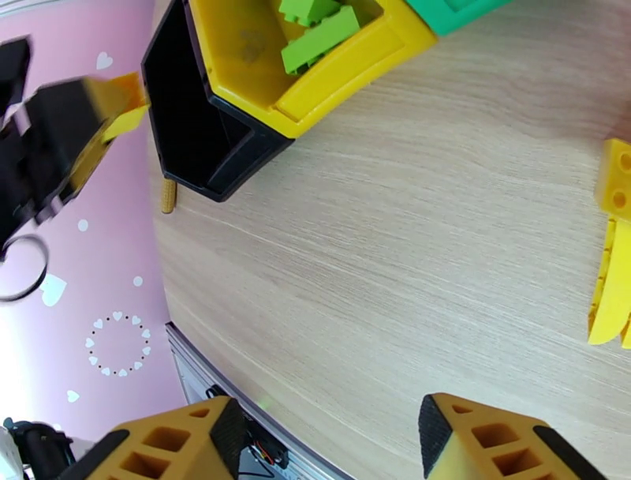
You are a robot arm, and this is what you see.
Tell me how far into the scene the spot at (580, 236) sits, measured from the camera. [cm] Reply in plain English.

It's roughly 13.6 cm from the lens.

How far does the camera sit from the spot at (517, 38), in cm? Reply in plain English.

It's roughly 12.6 cm from the lens.

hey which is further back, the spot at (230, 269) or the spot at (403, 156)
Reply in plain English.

The spot at (230, 269) is deeper.

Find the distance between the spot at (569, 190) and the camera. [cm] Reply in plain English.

The depth is 13.5 cm.

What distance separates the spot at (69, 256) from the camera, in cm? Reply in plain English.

Approximately 47.3 cm.

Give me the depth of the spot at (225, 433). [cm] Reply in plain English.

7.6 cm from the camera.

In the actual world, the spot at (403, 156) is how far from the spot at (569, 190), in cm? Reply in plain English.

Around 10.6 cm.

